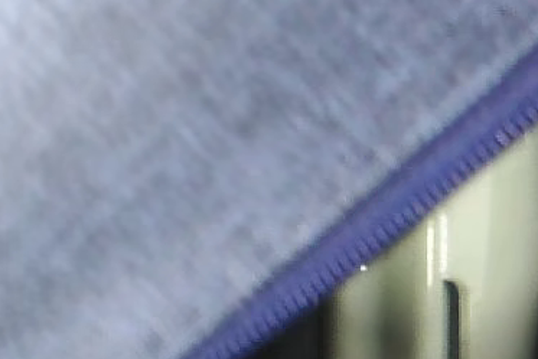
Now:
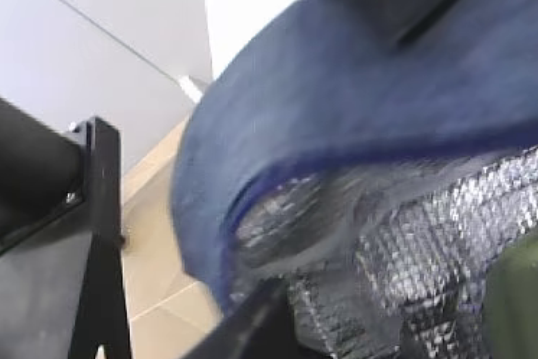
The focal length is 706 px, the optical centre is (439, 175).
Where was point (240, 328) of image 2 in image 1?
on the gripper
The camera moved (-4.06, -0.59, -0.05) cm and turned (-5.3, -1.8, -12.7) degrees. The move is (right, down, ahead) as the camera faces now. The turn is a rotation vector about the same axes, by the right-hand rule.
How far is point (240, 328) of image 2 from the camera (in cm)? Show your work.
In image 1: it moves with the camera, so can't triangulate
Depth: about 10.0 cm
